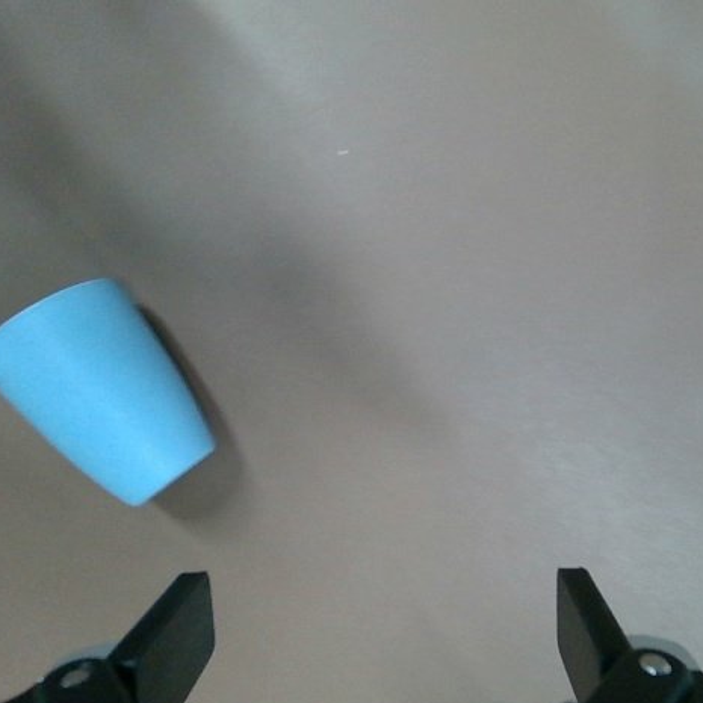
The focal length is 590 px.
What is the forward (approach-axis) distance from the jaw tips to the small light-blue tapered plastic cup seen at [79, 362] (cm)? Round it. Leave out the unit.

12

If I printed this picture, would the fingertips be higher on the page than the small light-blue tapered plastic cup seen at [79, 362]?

no

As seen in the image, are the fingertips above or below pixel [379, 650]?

above

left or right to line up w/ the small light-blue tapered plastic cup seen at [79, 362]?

left

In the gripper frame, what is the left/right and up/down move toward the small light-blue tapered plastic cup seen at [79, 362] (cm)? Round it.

left by 15; up by 5

